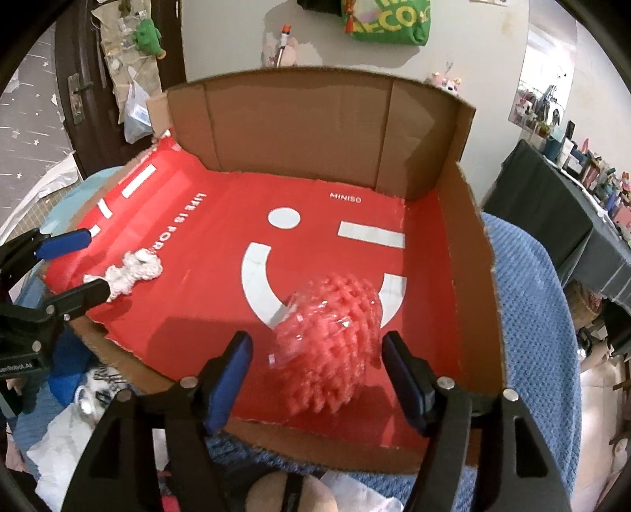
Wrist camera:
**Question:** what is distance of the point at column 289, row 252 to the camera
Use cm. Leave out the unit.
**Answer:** 20.7

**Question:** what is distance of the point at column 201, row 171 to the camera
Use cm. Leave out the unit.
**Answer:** 29.1

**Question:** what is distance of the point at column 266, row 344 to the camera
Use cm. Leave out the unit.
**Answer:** 15.6

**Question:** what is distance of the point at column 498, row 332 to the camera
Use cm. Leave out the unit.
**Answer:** 8.7

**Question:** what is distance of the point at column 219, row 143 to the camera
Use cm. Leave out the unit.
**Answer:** 26.3

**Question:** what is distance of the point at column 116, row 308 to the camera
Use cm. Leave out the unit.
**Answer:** 15.8

